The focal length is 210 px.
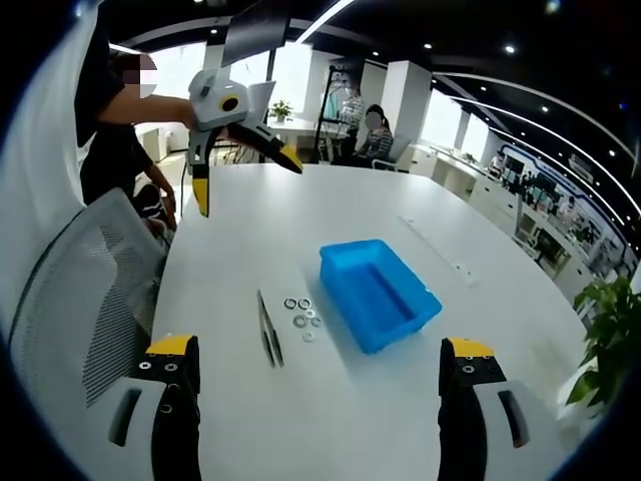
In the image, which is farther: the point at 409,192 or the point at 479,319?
the point at 409,192

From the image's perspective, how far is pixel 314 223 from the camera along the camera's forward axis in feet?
1.543

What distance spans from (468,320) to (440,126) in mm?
5684

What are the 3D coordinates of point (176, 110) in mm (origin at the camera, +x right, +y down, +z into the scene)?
(-226, -209, 220)

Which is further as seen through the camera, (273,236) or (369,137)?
(369,137)

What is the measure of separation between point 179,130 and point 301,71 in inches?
106.18

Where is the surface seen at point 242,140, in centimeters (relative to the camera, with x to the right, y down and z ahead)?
(-12.1, -15.9, 27.9)

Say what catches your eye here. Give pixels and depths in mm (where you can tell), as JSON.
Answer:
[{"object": "washers", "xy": [299, 321], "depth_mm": 267}, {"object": "mesh office chair", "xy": [74, 321]}, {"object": "tweezers", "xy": [267, 327], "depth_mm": 250}]

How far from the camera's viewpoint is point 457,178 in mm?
2812

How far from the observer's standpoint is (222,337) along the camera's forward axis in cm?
22.4

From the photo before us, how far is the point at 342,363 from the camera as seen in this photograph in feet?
0.737

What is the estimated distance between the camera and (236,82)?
7.74 inches

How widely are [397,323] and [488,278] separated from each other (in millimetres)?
338

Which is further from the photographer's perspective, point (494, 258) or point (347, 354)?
point (494, 258)

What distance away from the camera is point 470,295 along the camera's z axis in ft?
1.153

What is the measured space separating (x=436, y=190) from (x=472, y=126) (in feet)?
19.656

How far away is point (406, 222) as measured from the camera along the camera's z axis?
21.91 inches

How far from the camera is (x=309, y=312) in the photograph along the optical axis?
281 mm
